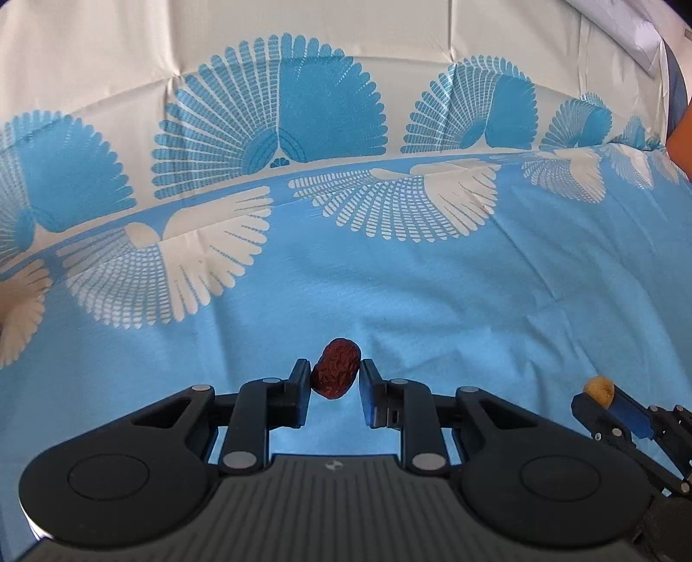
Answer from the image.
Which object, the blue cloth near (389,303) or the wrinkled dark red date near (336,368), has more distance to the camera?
The blue cloth.
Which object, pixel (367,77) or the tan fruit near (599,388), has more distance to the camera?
Pixel (367,77).
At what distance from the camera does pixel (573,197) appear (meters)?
0.373 meters.
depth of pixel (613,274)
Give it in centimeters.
29.1 centimeters.
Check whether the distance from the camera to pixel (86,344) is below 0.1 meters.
No.
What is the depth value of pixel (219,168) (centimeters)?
31.5 centimeters.
